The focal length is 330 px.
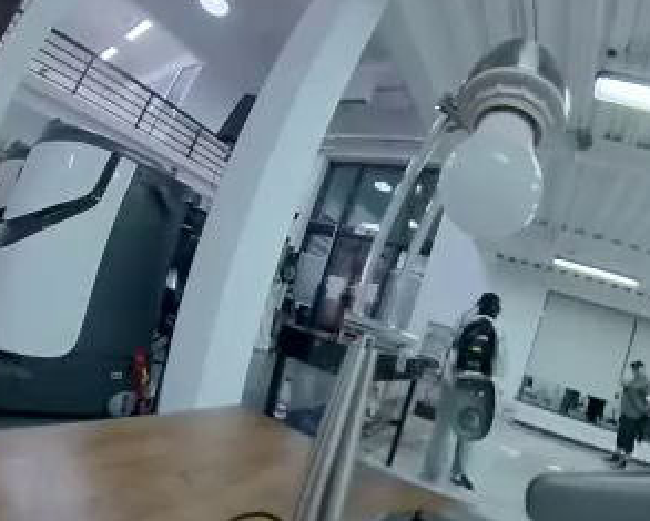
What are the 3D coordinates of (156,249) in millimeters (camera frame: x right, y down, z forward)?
(-682, -64, 1366)

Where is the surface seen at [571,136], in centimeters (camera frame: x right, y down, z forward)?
(142.7, -84.6, 170.6)

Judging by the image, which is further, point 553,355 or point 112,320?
point 553,355

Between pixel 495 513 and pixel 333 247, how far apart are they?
5991 mm

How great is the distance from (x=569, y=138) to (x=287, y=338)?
2.01 m

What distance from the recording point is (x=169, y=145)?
553.8 cm

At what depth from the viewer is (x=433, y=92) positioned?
2.12 meters

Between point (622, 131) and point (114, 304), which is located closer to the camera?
point (114, 304)

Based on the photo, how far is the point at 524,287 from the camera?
459.5cm

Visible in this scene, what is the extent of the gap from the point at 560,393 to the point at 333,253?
5.00 m

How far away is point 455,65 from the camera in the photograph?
208.0cm

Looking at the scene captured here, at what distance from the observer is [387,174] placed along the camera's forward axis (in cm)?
690.2

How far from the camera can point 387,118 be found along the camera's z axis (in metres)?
6.22

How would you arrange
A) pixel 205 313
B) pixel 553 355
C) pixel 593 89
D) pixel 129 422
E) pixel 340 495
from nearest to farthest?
1. pixel 340 495
2. pixel 129 422
3. pixel 205 313
4. pixel 593 89
5. pixel 553 355

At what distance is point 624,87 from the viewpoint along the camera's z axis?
1.18 meters

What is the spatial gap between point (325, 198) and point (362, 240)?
149.2 cm

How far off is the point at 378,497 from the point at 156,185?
4.386 feet

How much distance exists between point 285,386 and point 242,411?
1081 millimetres

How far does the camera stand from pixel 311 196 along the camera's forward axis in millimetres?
7550

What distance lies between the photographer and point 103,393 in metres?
1.20

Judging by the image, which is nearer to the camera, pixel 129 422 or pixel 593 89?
pixel 129 422

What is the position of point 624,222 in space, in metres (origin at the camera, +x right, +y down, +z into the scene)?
(2.905, -0.556, 2.569)

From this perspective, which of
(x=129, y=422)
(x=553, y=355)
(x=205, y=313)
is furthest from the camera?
(x=553, y=355)
